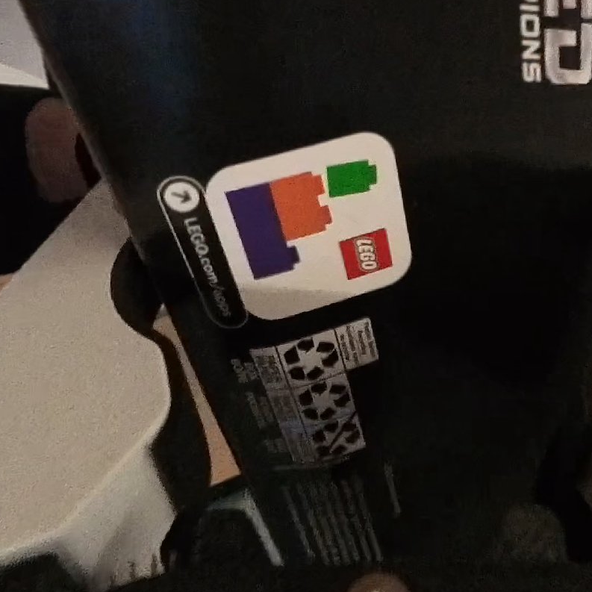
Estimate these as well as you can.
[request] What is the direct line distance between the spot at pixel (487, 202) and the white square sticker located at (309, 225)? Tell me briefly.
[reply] Just about 3.1 centimetres.
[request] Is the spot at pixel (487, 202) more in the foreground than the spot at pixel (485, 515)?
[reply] Yep
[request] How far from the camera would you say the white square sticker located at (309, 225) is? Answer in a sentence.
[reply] Its depth is about 9.7 centimetres.
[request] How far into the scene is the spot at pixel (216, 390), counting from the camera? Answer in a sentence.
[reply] It's 11.6 centimetres away.
